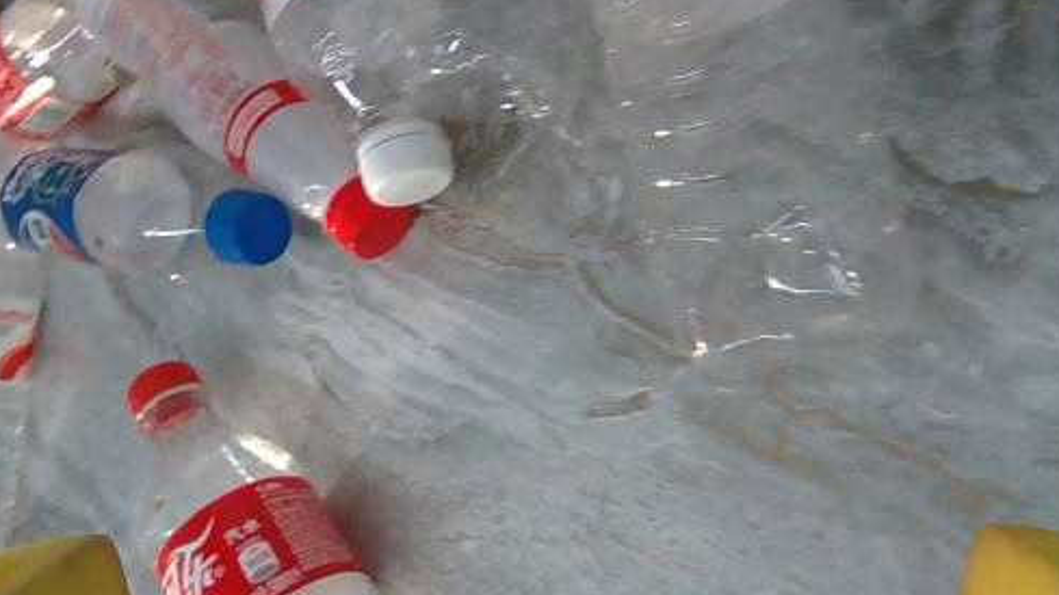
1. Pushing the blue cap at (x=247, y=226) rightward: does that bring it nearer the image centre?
yes
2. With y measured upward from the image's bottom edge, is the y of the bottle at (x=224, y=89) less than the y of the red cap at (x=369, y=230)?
no
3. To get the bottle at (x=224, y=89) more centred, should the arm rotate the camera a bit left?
yes
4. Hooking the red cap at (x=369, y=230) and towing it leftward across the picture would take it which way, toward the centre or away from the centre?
away from the centre
